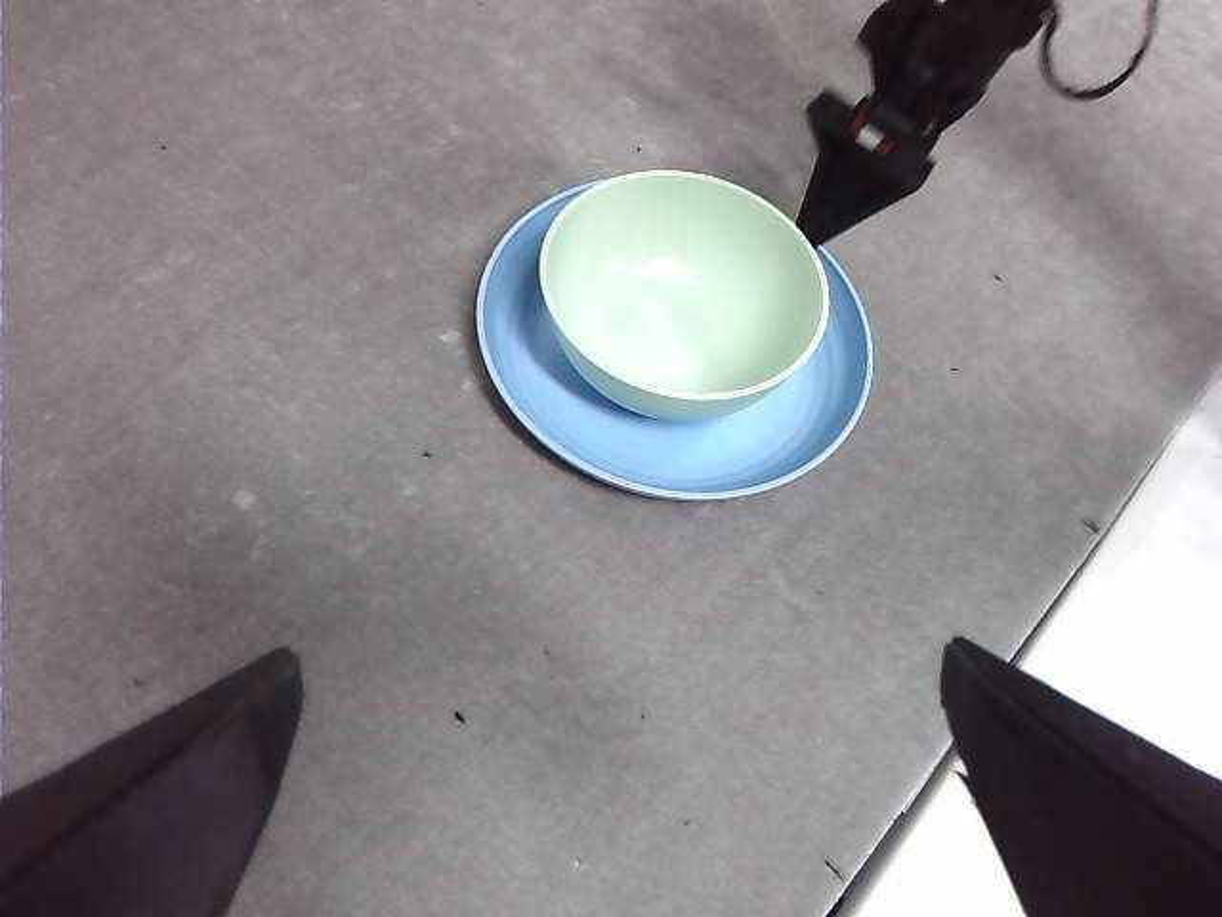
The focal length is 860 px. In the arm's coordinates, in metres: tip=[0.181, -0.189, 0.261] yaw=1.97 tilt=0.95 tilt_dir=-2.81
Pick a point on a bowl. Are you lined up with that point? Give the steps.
Bowl: at (684, 291)
Spot straight below the gripper: (567, 899)
Offset right in the image ≈ 0.052 m
Offset up in the image ≈ 0.290 m
Image right, in the arm's axes = (cos(yaw), sin(yaw)) = (cos(1.97), sin(1.97)) = (-0.389, 0.921)
Image up, in the arm's axes = (-sin(yaw), cos(yaw)) = (-0.921, -0.389)
Move = offset right * image right + offset up * image up = 0.052 * (-0.389, 0.921) + 0.290 * (-0.921, -0.389) = (-0.287, -0.065) m
New position = tip + move = (0.181, -0.189) + (-0.287, -0.065) = (-0.106, -0.254) m
Length of the move = sqrt((-0.287)^2 + (-0.065)^2) = 0.294 m
Lined up (within 0.02 m)? 0.294 >= 0.02, so no
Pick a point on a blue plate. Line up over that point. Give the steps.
Blue plate: at (753, 449)
Spot straight below the gripper: (567, 899)
Offset right in the image ≈ 0.082 m
Offset up in the image ≈ 0.195 m
Image right, in the arm's axes = (cos(yaw), sin(yaw)) = (cos(1.97), sin(1.97)) = (-0.389, 0.921)
Image up, in the arm's axes = (-sin(yaw), cos(yaw)) = (-0.921, -0.389)
Move = offset right * image right + offset up * image up = 0.082 * (-0.389, 0.921) + 0.195 * (-0.921, -0.389) = (-0.211, 0.000) m
New position = tip + move = (0.181, -0.189) + (-0.211, 0.000) = (-0.030, -0.189) m
Length of the move = sqrt((-0.211)^2 + 0.000^2) = 0.211 m
Lined up before moving (within 0.02 m)? 0.211 >= 0.02, so no
